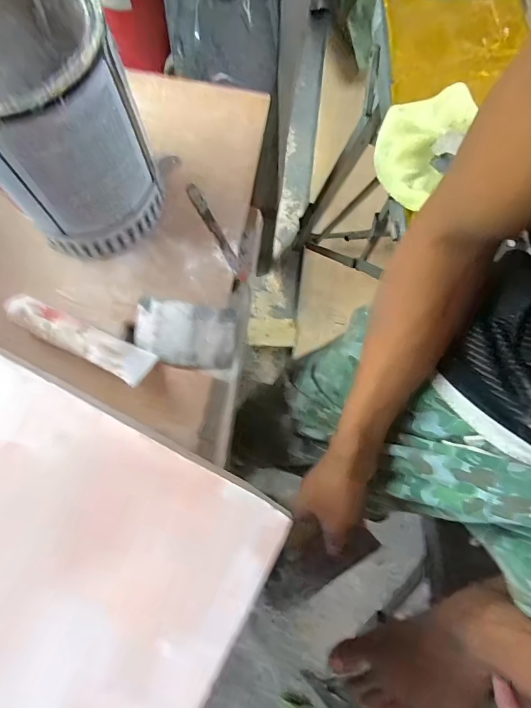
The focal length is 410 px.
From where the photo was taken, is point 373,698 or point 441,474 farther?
point 373,698

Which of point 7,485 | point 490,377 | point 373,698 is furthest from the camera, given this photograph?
point 373,698

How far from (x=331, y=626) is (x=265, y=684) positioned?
21.1 centimetres

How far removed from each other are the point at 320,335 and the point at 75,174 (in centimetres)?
92.2

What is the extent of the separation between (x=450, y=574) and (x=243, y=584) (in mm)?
315

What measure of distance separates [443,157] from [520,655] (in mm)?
537

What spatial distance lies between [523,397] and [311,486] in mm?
204

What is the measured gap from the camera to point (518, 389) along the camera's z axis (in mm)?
339

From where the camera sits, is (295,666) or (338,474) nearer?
(338,474)

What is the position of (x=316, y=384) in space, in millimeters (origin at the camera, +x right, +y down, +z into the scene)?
(60, 36, 483)

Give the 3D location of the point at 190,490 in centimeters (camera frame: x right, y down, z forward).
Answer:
(-5.3, 9.7, 29.1)

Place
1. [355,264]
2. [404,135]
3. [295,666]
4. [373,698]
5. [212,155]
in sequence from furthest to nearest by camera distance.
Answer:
[295,666]
[355,264]
[404,135]
[212,155]
[373,698]

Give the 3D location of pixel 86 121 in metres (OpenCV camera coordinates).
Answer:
(-0.145, -0.189, 0.336)

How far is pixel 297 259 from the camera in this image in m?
1.292

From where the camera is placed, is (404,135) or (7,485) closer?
(7,485)

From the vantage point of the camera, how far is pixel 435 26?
65.0 cm

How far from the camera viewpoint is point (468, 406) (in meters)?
0.368

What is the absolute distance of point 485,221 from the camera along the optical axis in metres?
0.282

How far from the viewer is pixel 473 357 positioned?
0.368 meters

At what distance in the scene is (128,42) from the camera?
1.261 m

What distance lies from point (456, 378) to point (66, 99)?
0.396 meters

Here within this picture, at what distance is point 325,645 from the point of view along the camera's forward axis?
3.374 feet

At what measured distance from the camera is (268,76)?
0.806 m
